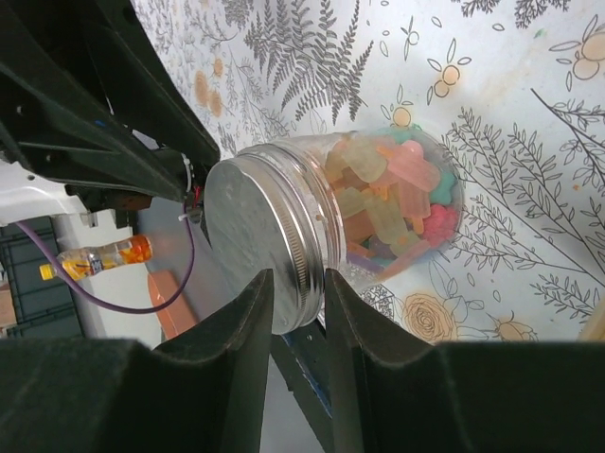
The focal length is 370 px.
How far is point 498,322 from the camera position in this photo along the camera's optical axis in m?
0.197

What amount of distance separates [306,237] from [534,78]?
4.74 inches

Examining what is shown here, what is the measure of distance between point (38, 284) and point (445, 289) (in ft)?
8.702

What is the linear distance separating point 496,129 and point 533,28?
0.139 ft

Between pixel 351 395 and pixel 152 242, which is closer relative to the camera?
pixel 351 395

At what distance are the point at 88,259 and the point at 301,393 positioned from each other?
613 mm

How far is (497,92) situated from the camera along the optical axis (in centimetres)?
17.1

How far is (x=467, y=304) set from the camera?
21.0 centimetres

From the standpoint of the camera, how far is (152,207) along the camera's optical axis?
75.9cm

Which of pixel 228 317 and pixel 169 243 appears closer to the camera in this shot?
pixel 228 317

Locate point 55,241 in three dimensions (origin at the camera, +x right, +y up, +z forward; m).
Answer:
(-1.684, -0.103, 2.507)

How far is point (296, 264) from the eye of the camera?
14.1 centimetres

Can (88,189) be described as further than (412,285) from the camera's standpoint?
Yes

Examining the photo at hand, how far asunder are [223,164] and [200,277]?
0.481 meters

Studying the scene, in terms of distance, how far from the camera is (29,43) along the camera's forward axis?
148 mm

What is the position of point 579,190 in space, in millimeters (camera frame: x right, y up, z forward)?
(116, 15, 154)

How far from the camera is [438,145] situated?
20.2cm

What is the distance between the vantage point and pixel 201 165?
1.556ft

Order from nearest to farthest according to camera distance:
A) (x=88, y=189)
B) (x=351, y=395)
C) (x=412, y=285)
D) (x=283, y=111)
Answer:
(x=351, y=395)
(x=412, y=285)
(x=283, y=111)
(x=88, y=189)

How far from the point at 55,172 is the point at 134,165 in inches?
2.02

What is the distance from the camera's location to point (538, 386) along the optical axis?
0.032 m

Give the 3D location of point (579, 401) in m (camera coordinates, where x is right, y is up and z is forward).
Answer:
(0.024, -0.015, 0.031)

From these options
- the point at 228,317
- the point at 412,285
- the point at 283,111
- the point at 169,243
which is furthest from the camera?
the point at 169,243
